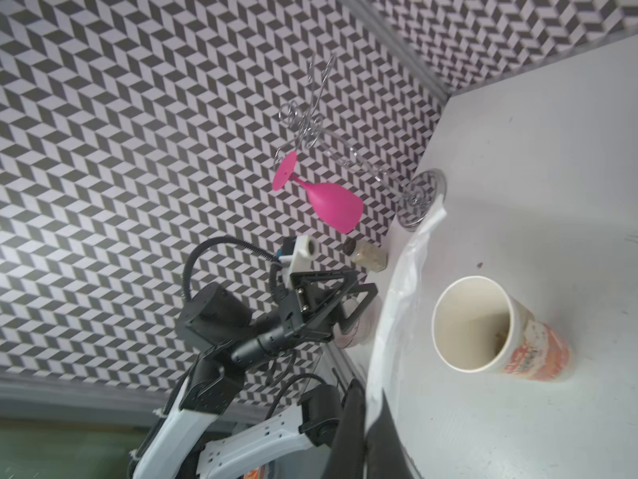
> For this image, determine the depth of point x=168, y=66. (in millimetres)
542 millimeters
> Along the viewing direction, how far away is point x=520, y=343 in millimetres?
209 millimeters
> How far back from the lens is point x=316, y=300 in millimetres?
318 millimeters
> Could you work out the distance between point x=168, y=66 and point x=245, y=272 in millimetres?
423 millimeters
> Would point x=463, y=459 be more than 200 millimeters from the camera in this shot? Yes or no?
yes
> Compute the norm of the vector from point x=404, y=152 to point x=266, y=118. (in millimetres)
382 millimeters
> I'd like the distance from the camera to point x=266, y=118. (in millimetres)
620 millimeters
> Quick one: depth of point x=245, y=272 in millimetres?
687 millimeters
